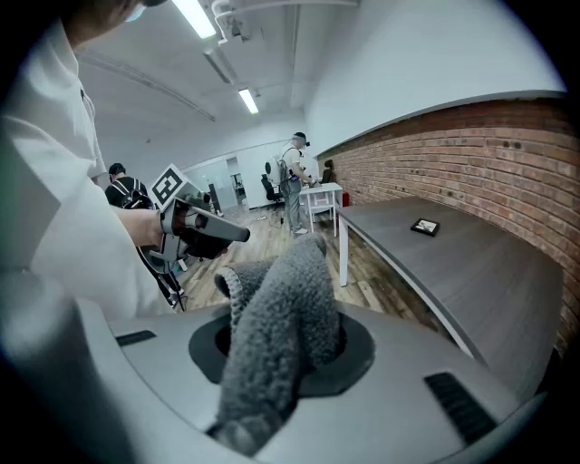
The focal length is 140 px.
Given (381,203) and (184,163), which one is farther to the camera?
(184,163)

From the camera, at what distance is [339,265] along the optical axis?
1.531m

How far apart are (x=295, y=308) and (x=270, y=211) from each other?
412.6cm

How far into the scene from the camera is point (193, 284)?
163.4cm

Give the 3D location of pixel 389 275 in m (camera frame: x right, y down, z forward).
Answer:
(1.047, 0.475, 1.209)

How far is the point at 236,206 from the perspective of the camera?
457.5 cm

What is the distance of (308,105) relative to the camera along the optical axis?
288.1cm

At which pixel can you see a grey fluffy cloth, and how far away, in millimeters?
(276,336), 58 millimeters

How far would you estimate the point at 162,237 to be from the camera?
7.45 inches

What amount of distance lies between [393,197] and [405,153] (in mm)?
479

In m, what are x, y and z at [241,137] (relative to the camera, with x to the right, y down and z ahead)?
(-1.490, -2.890, 3.675)

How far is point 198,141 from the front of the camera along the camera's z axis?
11.609 ft

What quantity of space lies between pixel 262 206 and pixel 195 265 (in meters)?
3.004

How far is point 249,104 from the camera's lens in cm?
246.0

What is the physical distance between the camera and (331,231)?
2.292 meters

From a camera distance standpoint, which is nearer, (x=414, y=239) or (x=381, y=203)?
(x=414, y=239)

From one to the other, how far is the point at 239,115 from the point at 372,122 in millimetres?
4082

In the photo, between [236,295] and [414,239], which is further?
[414,239]
